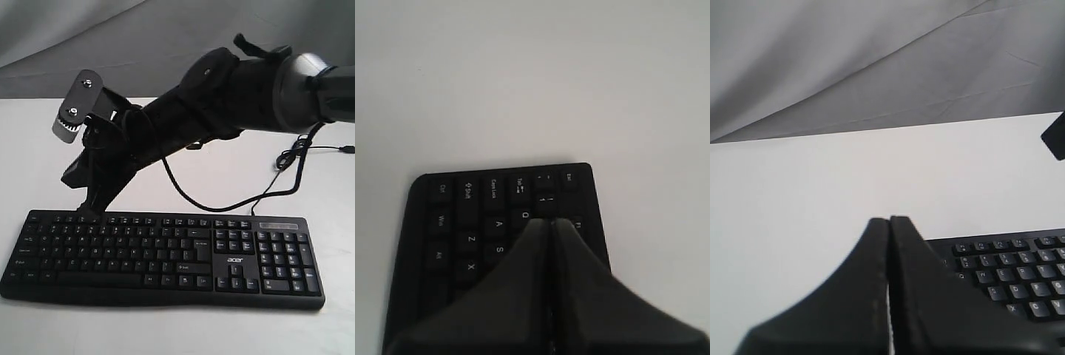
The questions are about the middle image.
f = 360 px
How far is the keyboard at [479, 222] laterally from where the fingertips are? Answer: Left by 0.046 metres.
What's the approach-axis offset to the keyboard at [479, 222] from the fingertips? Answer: Approximately 0.126 metres.
